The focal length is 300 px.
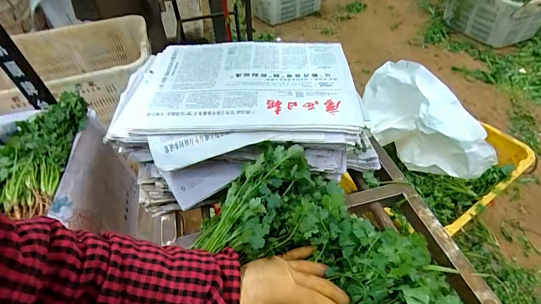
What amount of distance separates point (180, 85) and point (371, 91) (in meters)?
0.923

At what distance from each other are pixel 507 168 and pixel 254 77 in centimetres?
108.4

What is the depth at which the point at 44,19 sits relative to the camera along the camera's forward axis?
1624 millimetres

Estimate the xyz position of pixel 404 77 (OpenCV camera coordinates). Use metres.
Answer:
(0.519, -0.286, 1.170)

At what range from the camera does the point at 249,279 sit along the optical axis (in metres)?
0.357

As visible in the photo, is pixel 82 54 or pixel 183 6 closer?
pixel 82 54

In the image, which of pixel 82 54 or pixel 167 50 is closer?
pixel 167 50

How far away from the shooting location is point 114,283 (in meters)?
0.306

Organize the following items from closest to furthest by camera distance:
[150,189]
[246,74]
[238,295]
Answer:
[238,295]
[150,189]
[246,74]

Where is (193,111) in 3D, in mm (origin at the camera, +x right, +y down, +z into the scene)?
(-132, -70, 517)

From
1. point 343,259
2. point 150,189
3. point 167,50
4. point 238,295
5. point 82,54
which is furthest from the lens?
point 82,54

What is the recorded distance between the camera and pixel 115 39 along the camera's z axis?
1.229m

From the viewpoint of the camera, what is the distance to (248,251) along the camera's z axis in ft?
1.352

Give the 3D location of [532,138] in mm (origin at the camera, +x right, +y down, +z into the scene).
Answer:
(1569, -80, 1810)

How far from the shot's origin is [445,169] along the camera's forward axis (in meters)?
1.127

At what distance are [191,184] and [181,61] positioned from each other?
0.268 metres

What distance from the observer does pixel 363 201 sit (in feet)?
1.764

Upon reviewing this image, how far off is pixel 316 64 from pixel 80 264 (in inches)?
20.28

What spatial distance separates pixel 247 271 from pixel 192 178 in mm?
207

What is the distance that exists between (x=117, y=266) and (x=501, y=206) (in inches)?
66.01

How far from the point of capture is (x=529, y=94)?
6.946 ft

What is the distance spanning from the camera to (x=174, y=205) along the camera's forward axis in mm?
533

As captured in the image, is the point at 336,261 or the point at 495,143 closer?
the point at 336,261
